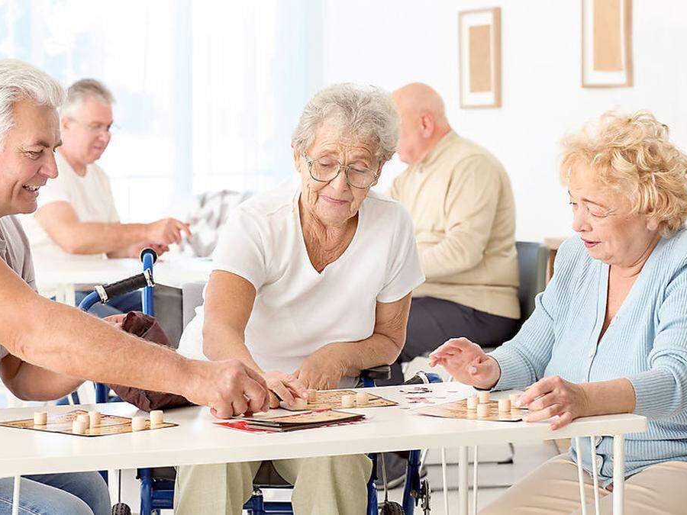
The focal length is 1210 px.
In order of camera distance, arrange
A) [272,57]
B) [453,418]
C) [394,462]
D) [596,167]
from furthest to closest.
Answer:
[272,57] > [394,462] > [596,167] > [453,418]

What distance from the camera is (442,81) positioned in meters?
6.43

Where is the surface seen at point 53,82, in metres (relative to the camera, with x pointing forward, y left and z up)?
(2.19, 0.53, 0.32)

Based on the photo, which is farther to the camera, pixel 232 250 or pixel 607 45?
pixel 607 45

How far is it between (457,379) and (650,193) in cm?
52

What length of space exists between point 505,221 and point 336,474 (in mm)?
2409

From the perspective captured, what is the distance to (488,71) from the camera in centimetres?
602

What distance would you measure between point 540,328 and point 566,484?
37 cm

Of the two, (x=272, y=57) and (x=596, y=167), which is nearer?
(x=596, y=167)

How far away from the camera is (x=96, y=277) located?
405 cm

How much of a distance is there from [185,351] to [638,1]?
9.97 ft

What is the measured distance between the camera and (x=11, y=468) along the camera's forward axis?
5.30 ft

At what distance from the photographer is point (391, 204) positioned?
277 centimetres

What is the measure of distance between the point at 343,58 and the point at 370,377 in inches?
189

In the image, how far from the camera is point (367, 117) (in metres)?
2.58

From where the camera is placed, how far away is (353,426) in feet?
6.30

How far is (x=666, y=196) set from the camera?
7.67 ft

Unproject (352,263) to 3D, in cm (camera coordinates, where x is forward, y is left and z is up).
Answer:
(268, -2, -1)

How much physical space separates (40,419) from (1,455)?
27 centimetres

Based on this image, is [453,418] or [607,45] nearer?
[453,418]

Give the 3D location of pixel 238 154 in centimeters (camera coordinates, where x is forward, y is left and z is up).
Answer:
(706, 62, 60)

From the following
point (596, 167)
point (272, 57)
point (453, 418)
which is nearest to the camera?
point (453, 418)

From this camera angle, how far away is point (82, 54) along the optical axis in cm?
641
